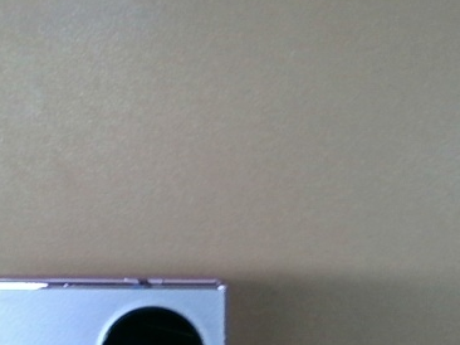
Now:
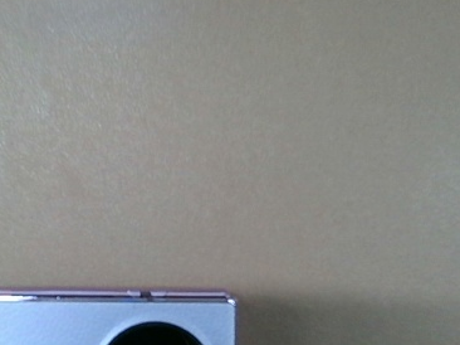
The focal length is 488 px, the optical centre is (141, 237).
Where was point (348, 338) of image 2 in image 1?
[323, 312]
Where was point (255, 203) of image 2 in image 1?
[235, 190]
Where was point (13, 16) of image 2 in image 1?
[6, 22]
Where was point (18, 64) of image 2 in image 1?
[12, 67]
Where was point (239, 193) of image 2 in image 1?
[220, 181]
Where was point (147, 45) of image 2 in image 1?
[131, 45]
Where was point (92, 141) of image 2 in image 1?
[82, 136]
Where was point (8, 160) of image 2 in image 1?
[6, 156]
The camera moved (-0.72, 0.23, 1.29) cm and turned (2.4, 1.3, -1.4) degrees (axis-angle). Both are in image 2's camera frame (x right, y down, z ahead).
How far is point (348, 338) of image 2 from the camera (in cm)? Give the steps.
Match in image 1: (323, 312)
Lens distortion: small
Corrected for the turn = (323, 312) rotated by (-2.4, -1.3, 1.4) degrees = (310, 337)
Shift in x = 310 − 348 = -38 px
Pixels from centre = 310 − 141 = 169 px
Depth = (focal length × move right − pixels from centre × move ahead) ÷ shift = (488 × (-0.72) − 169 × 1.29) ÷ (-38) = (-351.36 − 218.01) ÷ (-38) = -569.37 ÷ (-38) = 15.0 cm
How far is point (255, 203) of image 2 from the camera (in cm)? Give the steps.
Match in image 1: (235, 190)
Lens distortion: small
Corrected for the turn = (235, 190) rotated by (-2.4, -1.3, 1.4) degrees = (224, 213)
Shift in x = 224 − 255 = -31 px
Pixels from centre = 224 − 141 = 83 px
Depth = (focal length × move right − pixels from centre × move ahead) ÷ shift = (488 × (-0.72) − 83 × 1.29) ÷ (-31) = (-351.36 − 107.07) ÷ (-31) = -458.43 ÷ (-31) = 14.8 cm
